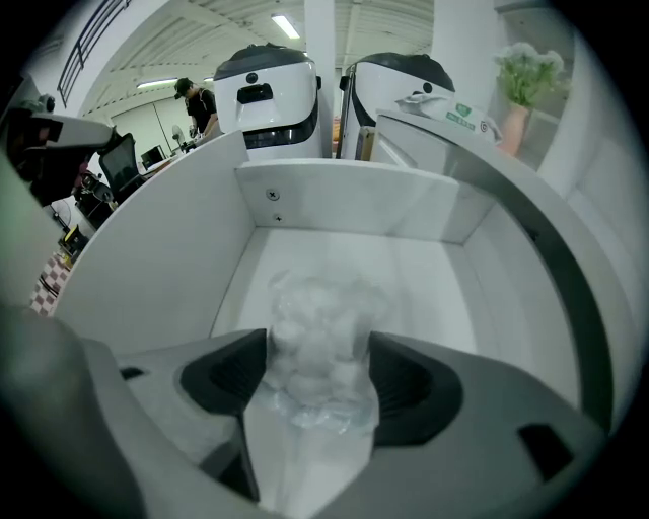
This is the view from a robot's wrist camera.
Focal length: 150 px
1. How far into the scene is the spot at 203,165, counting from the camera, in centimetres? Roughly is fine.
about 9 centimetres
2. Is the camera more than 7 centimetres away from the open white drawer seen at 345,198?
yep
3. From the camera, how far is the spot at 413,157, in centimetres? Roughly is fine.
about 18 centimetres
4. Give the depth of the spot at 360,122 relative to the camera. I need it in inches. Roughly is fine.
about 24 inches
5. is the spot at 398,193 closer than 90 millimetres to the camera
nope
